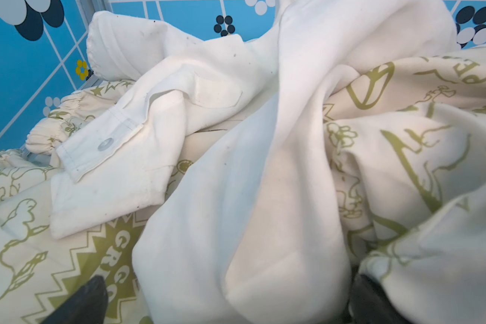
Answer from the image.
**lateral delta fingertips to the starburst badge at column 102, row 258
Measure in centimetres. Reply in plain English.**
Just about 7.1 cm to the left.

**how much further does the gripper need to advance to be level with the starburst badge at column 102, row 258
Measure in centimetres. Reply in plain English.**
The starburst badge at column 102, row 258 is 4.2 cm ahead.

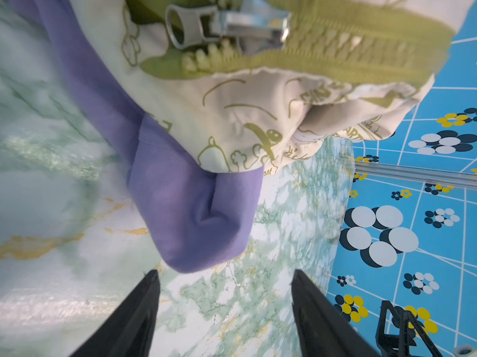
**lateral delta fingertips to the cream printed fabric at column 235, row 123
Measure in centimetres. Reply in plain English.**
Just about 0.6 cm to the right.

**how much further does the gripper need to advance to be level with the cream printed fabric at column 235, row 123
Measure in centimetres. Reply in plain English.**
The cream printed fabric at column 235, row 123 is 1.7 cm ahead.

